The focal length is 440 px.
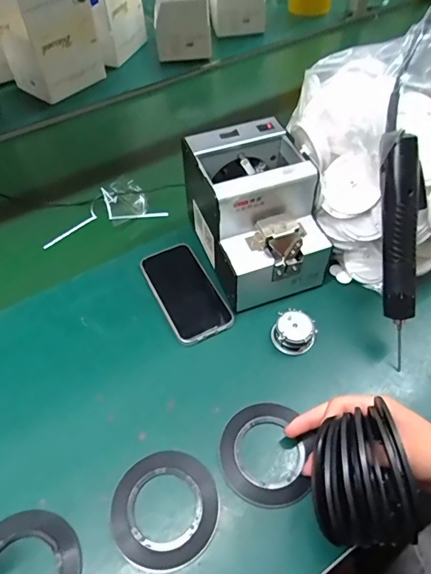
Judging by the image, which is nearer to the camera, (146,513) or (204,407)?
(146,513)

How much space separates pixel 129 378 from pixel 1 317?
19.2 cm

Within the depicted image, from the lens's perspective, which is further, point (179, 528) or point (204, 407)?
point (204, 407)

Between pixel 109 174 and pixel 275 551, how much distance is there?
2.894 feet

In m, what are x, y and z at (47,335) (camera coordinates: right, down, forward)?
(-0.205, 0.060, 0.536)

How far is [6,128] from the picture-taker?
863mm

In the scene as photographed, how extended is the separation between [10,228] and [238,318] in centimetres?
39.2

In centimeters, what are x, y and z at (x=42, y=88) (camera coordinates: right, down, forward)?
(-33.3, -38.5, 84.7)

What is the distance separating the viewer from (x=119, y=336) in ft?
1.745

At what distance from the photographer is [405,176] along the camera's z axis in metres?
0.448

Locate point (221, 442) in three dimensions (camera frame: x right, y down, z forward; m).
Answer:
(0.007, 0.161, 0.452)

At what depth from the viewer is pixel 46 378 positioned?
1.658 feet

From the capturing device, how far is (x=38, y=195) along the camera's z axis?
1019mm

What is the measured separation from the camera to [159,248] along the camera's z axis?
61.6 cm

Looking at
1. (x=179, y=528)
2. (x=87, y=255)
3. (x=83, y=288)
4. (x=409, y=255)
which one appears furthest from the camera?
(x=87, y=255)

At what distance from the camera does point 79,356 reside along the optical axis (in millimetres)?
522

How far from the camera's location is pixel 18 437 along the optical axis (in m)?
0.467

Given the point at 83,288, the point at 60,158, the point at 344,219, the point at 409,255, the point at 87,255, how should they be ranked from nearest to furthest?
1. the point at 409,255
2. the point at 344,219
3. the point at 83,288
4. the point at 87,255
5. the point at 60,158

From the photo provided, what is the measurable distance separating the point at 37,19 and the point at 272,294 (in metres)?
0.649

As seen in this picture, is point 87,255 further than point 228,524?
Yes

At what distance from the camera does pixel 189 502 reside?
41.9 cm

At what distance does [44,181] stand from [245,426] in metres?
0.789
